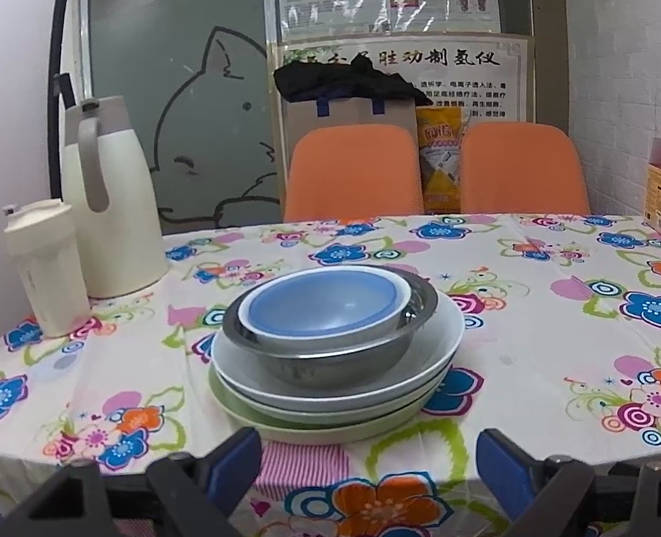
Is pixel (72, 314) nearer to the camera than the pale green plate at (301, 432), or the other way round? Tell me briefly. Answer: The pale green plate at (301, 432) is nearer.
Depth reading at the cream jug at (113, 203)? Tell me briefly. Answer: 0.504 m from the camera.
Pixel (220, 240) is how far from the camera? Tell me briefly. Answer: Approximately 0.729 m.
I need to know: is the small white bottle at (44, 269) nearer the camera than the steel bowl at (328, 348) is? Answer: nope
Would you say the blue bowl at (322, 308) sits under 0.1 m away from the camera? Answer: nope
distance from camera to the worktop at (573, 318)? Tell me briefly. Answer: 0.371 m.
Find the depth of pixel (517, 199). Tell me briefly. Answer: Depth: 1.111 m.
